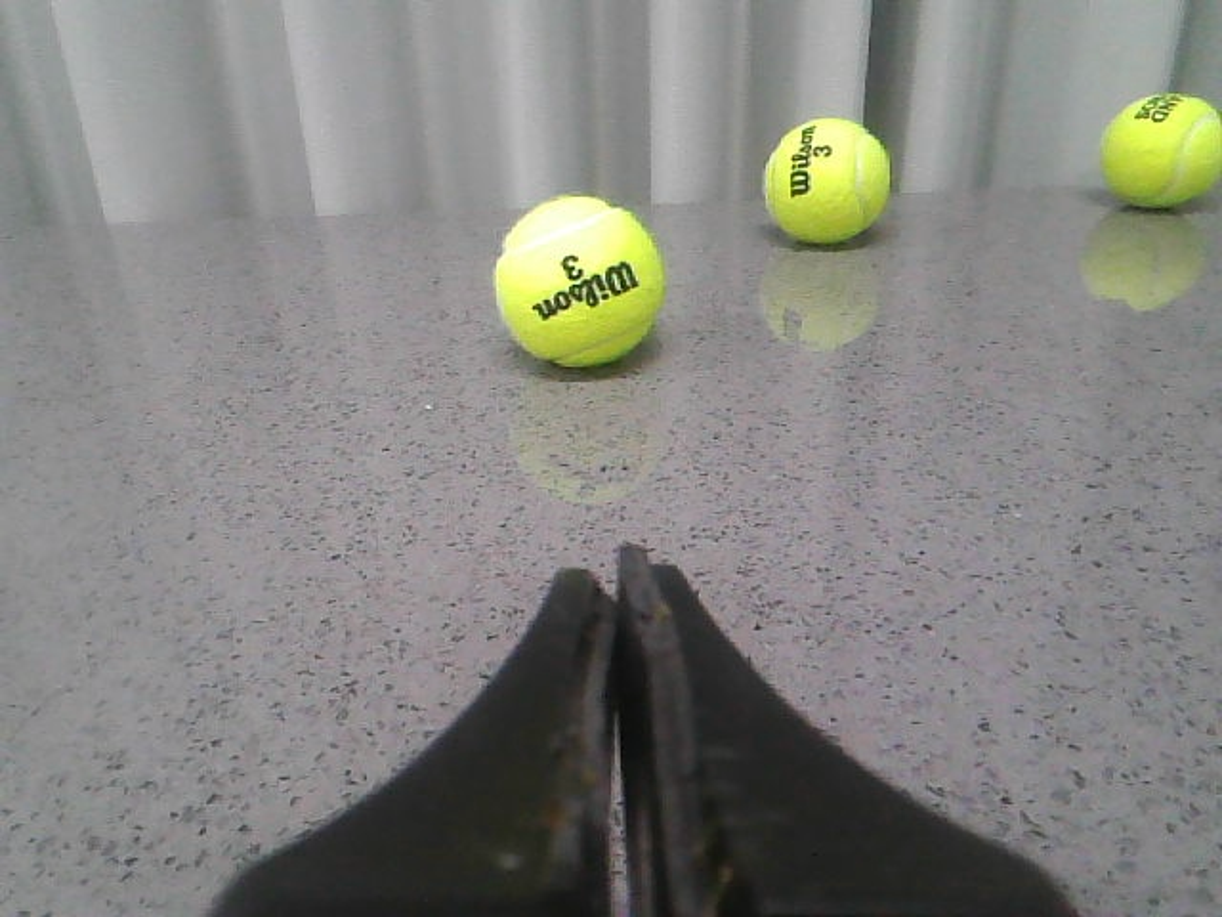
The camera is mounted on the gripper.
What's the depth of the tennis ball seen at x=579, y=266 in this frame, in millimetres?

Depth: 356 millimetres.

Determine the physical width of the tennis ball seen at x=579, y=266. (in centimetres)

Roughly 6.6 centimetres.

